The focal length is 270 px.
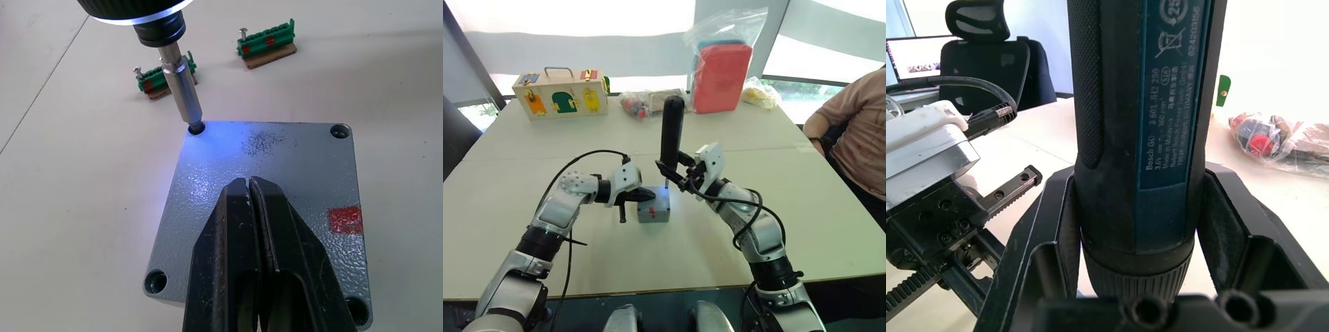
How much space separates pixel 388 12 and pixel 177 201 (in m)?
0.264

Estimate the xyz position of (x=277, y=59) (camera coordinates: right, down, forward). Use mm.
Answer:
(48, -89, 232)

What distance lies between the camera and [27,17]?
1.168ft

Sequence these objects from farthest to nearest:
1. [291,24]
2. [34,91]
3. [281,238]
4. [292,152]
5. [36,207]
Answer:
[34,91]
[291,24]
[36,207]
[292,152]
[281,238]

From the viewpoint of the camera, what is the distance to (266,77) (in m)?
0.222

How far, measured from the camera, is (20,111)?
10.08 inches

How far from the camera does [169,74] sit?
107mm

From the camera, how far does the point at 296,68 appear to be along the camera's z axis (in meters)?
0.222

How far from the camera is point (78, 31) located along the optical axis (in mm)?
315

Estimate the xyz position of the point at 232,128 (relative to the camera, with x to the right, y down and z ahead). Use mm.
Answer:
(5, -17, 129)

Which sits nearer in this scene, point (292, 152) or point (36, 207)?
point (292, 152)

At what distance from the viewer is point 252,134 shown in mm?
124

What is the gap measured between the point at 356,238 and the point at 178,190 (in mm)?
68

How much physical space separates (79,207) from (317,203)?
0.160 metres

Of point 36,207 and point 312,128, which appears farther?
point 36,207

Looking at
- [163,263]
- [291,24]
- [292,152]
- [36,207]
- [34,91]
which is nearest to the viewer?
[163,263]

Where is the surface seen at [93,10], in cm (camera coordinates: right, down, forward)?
(-3.6, -4.3, 7.5)

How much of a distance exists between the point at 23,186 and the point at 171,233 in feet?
0.561

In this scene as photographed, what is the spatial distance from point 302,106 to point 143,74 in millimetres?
130

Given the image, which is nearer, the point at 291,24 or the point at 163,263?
the point at 163,263

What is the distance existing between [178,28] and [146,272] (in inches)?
3.20

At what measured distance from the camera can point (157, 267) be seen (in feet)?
0.307

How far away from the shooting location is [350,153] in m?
0.110
